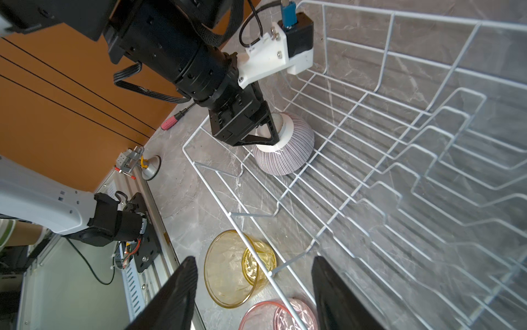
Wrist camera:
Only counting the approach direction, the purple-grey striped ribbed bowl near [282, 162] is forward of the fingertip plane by 0.203 meters.
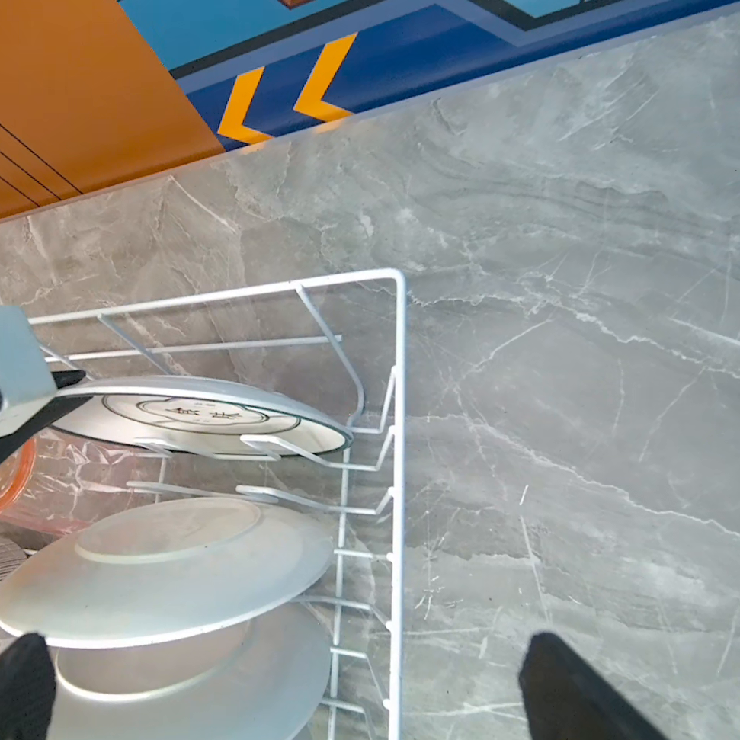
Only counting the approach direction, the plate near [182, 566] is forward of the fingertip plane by 0.111 meters.
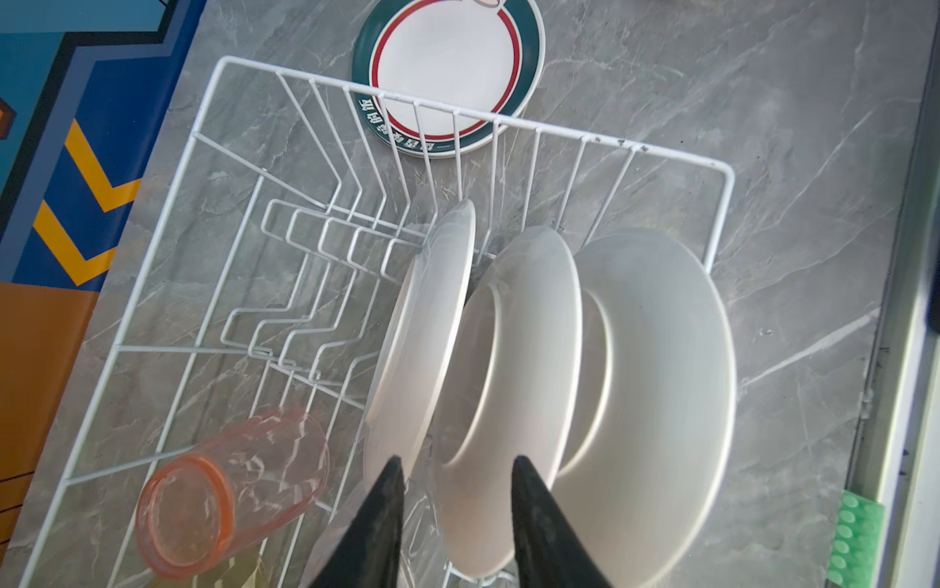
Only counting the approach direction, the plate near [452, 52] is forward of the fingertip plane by 0.319 meters.
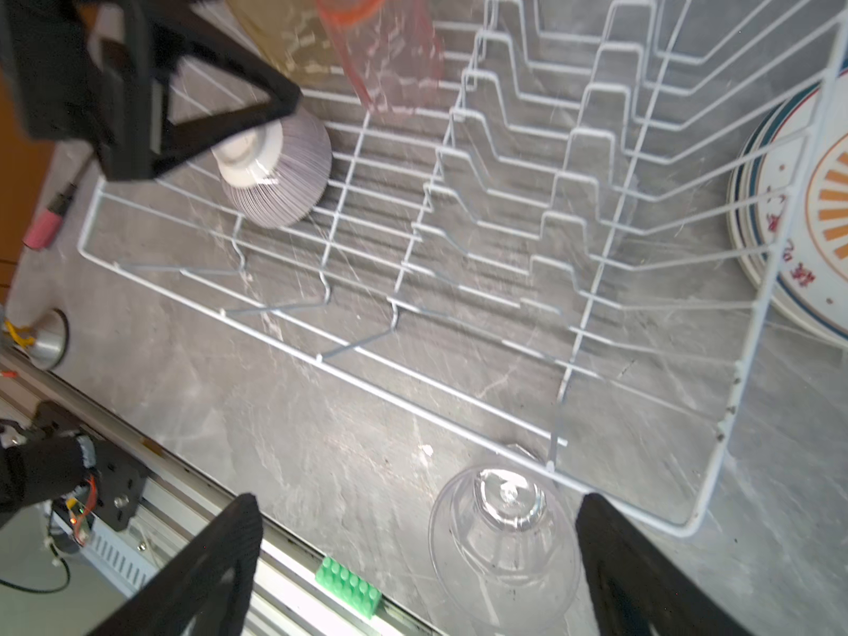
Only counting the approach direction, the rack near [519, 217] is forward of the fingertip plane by 0.240 meters.
